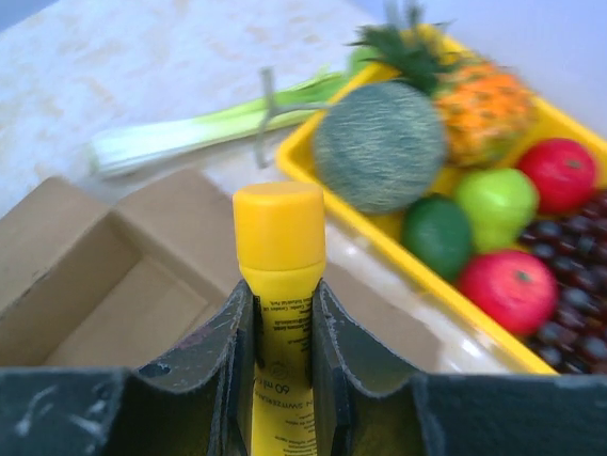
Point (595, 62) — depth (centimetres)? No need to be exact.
41

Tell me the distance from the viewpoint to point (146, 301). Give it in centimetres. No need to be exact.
39

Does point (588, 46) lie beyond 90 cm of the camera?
No

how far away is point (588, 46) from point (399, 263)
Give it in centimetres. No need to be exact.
28

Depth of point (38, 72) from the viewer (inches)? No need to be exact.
19

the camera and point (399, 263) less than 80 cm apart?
Yes

